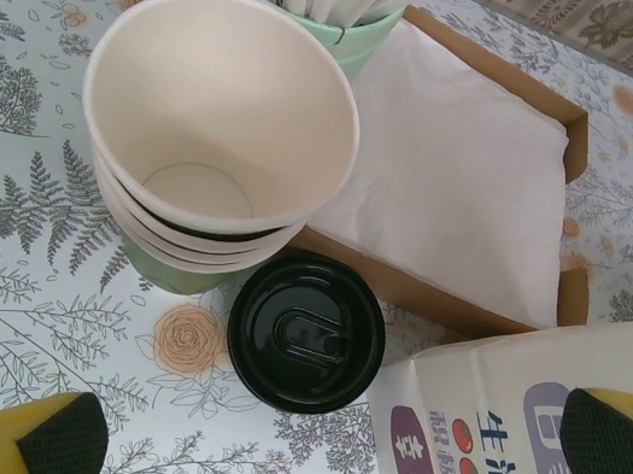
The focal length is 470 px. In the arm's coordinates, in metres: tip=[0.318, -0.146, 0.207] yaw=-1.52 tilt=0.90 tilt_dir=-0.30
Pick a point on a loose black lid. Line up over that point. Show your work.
Loose black lid: pixel (305, 332)
Going straight down, the gripper lands at: (194, 422)
Gap right in the image ≈ 0.058 m
Gap up in the image ≈ 0.050 m
Image right, in the arm's axes = (cos(yaw), sin(yaw)) = (cos(-1.52), sin(-1.52)) = (0.051, -0.999)
Image up, in the arm's axes = (-sin(yaw), cos(yaw)) = (0.999, 0.051)
Move = gap right × image right + gap up × image up = 0.058 × (0.051, -0.999) + 0.050 × (0.999, 0.051) = (0.053, -0.055) m
Target = tip + move = (0.318, -0.146) + (0.053, -0.055) = (0.371, -0.201) m
Length of the move = √(0.053² + (-0.055)²) = 0.076 m
Lined up to begin with (within 0.02 m)? 0.076 ≥ 0.02, so no
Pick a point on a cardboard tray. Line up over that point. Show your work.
Cardboard tray: pixel (573, 132)
Going straight down, the gripper lands at: (194, 422)
Gap right in the image ≈ 0.282 m
Gap up in the image ≈ 0.225 m
Image right, in the arm's axes = (cos(yaw), sin(yaw)) = (cos(-1.52), sin(-1.52)) = (0.051, -0.999)
Image up, in the arm's axes = (-sin(yaw), cos(yaw)) = (0.999, 0.051)
Move = gap right × image right + gap up × image up = 0.282 × (0.051, -0.999) + 0.225 × (0.999, 0.051) = (0.239, -0.270) m
Target = tip + move = (0.318, -0.146) + (0.239, -0.270) = (0.557, -0.416) m
Length of the move = √(0.239² + (-0.270)²) = 0.361 m
Lined up to begin with (within 0.02 m)? 0.361 ≥ 0.02, so no
